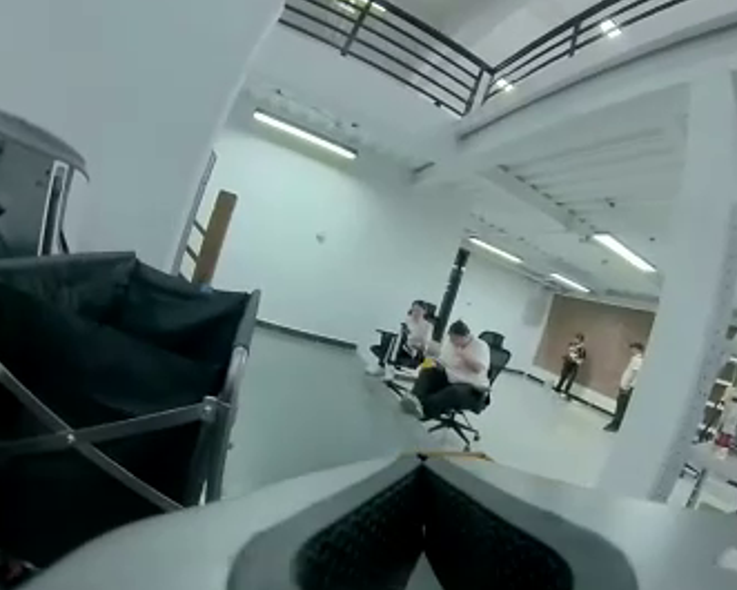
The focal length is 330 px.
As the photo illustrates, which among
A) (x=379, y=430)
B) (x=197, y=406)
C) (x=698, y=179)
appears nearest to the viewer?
(x=197, y=406)

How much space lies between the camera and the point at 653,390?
961 millimetres

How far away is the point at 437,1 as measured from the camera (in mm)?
4369

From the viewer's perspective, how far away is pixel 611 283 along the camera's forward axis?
432.4cm

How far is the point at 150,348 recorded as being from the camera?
49.1cm

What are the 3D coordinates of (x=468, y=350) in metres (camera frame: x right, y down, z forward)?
(0.916, 0.520, 2.982)

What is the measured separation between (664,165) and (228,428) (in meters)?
3.29

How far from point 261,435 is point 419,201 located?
3559 millimetres

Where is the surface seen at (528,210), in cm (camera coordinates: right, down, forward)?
(192.0, -104.3, 371.0)

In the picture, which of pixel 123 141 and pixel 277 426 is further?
pixel 277 426

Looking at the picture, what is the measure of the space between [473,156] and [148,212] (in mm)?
2678

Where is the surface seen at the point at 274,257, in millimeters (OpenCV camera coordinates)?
(-1107, -444, 3967)

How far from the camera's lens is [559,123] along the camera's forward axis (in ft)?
6.15

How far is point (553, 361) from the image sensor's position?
4.92 m

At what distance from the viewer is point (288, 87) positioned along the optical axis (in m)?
2.82

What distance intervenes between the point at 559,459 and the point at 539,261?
117.92 inches

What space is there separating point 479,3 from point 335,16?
2737 mm

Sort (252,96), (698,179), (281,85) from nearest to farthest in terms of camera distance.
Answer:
(698,179) → (281,85) → (252,96)

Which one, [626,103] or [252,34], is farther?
[626,103]

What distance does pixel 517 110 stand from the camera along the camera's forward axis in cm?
230.1

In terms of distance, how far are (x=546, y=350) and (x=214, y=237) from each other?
507.0 cm

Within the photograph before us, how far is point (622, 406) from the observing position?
3.82 metres

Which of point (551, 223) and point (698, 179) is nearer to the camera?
point (698, 179)
